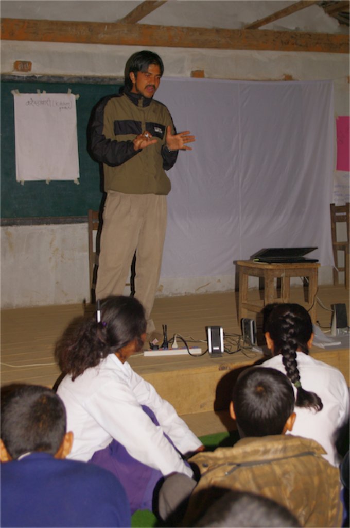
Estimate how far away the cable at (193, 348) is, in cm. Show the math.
Edges: (175, 336), (205, 352)
Physical size ≈ 19.0 cm
Size in the image = √((205 - 175)² + (352 - 336)²) = 34 px
Focal length ≈ 760 px
Distance from the camera = focal length × physical size / size in the image = 760 × 19.0 / 34 = 424.7 cm
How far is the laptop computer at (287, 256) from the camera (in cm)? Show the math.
Edges: (253, 261), (315, 259)
Physical size ≈ 40.3 cm
Size in the image = √((315 - 253)² + (261 - 259)²) = 62 px
Distance from the camera = focal length × physical size / size in the image = 760 × 40.3 / 62 = 494.0 cm
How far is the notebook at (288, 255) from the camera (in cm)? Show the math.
Edges: (252, 255), (311, 252)
Physical size ≈ 38.2 cm
Size in the image = √((311 - 252)² + (255 - 252)²) = 59 px
Distance from the camera = focal length × physical size / size in the image = 760 × 38.2 / 59 = 492.1 cm
